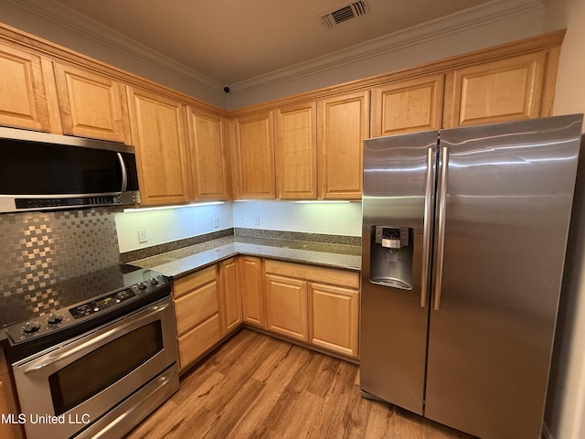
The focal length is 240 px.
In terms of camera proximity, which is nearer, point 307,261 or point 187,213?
point 307,261

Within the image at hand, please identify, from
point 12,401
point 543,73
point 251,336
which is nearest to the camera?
point 12,401

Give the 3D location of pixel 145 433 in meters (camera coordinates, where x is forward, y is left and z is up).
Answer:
(1.53, 0.93, -1.35)

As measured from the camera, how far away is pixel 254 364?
2.11m

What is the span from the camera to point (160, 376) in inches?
67.1

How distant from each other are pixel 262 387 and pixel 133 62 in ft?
9.50

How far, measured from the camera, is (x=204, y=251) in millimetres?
2393

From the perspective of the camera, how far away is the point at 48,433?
119 cm

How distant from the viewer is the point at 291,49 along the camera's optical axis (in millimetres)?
2195

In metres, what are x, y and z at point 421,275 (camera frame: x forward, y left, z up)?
(1.42, -0.76, -0.33)

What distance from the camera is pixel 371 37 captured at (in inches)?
81.5

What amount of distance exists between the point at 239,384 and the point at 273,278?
86cm

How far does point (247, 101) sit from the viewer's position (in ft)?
9.39

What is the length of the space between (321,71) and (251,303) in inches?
95.6

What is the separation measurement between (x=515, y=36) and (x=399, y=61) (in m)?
0.76

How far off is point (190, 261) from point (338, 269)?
1.27 m

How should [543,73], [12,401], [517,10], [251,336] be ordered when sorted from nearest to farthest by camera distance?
[12,401], [543,73], [517,10], [251,336]

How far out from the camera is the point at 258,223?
9.82ft

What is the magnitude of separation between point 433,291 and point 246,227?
7.30ft

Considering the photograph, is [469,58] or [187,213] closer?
[469,58]

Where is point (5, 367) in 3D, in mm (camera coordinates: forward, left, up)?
(1067, 1267, -650)

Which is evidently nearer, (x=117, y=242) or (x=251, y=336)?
(x=117, y=242)

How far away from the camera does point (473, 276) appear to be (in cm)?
131
